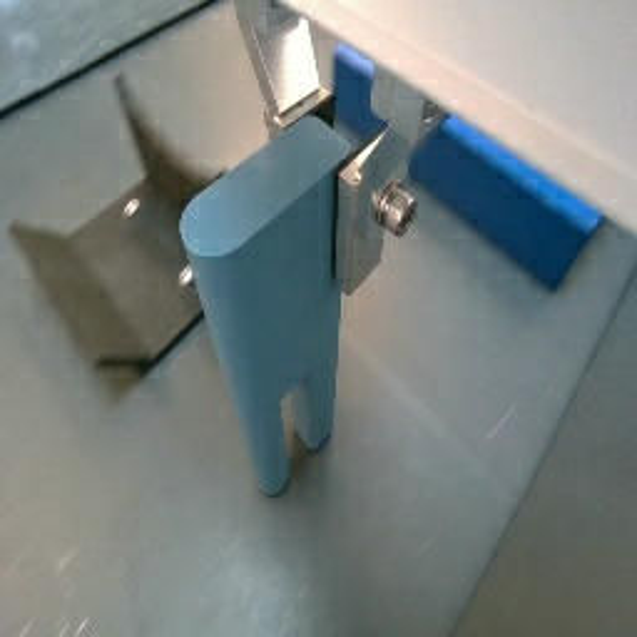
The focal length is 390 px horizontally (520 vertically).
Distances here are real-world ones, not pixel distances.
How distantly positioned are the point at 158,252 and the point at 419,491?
0.221m

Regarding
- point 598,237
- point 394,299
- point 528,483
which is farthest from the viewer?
point 598,237

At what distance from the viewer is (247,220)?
11.1 centimetres

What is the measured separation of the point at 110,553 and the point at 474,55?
236mm

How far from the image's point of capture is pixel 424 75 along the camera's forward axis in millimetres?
76

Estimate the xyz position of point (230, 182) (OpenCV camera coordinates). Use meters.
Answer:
(-0.024, -0.031, 0.116)

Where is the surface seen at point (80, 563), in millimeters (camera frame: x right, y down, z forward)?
(-124, 99, 207)

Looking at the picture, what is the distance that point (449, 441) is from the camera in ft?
0.770

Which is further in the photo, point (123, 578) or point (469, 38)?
point (123, 578)

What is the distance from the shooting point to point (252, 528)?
0.702ft

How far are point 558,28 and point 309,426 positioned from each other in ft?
0.582

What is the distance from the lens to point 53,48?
395 millimetres

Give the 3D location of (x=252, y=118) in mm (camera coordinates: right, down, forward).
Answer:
(-57, -146, 377)

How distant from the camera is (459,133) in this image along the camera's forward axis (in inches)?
11.12

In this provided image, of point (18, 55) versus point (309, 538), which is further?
point (18, 55)

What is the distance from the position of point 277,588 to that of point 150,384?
0.125 m

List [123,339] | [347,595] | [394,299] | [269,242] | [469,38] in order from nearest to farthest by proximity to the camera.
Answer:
[469,38] < [269,242] < [347,595] < [123,339] < [394,299]

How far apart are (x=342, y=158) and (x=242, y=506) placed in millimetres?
161

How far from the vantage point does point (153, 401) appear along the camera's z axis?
24.7 cm

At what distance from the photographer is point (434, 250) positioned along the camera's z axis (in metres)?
0.302

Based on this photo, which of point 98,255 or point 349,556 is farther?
point 98,255

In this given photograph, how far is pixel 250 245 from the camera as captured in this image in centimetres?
11.0

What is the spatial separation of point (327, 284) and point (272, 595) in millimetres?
130
